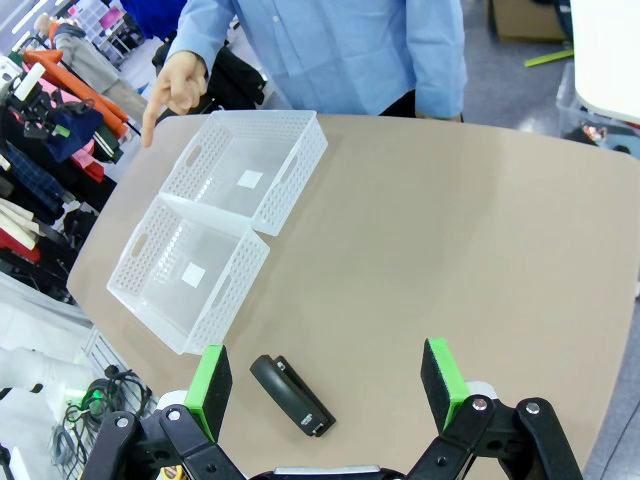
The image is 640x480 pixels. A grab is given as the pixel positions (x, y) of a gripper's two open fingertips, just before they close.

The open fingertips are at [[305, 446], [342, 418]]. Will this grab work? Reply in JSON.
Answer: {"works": false, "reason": "off_balance"}

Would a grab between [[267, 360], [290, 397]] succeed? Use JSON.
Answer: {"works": false, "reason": "finger_hits_object"}

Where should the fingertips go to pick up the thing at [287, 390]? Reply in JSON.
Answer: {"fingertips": [[280, 424], [307, 365]]}

